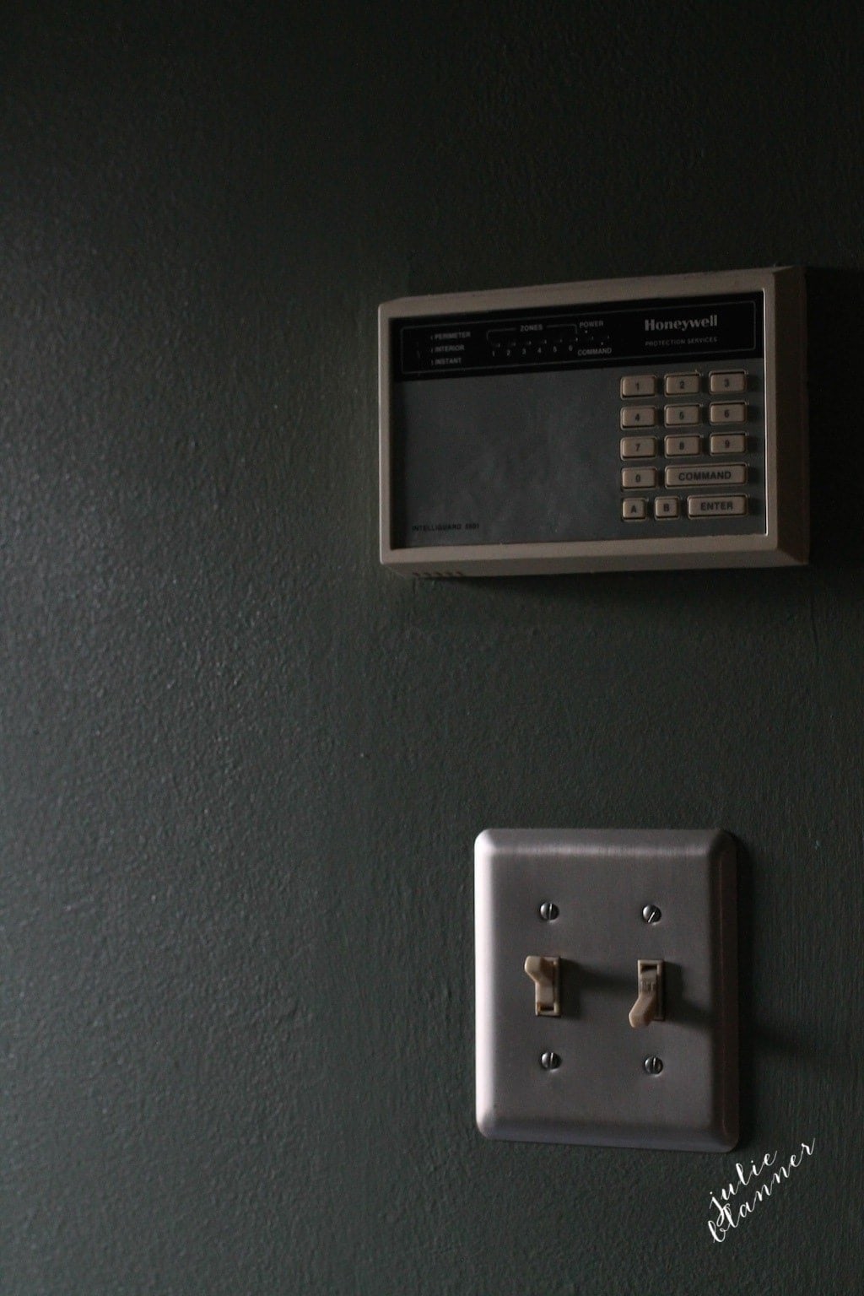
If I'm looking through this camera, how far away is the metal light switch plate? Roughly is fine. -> 869 millimeters
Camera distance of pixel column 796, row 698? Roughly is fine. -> 868 millimeters
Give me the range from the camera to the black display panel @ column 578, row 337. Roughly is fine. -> 866 millimeters
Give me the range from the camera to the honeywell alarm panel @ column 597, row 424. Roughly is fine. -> 860 millimeters
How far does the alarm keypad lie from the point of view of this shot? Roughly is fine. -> 841 millimeters
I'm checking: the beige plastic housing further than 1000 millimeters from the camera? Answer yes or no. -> no
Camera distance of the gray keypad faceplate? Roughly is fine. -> 865 millimeters
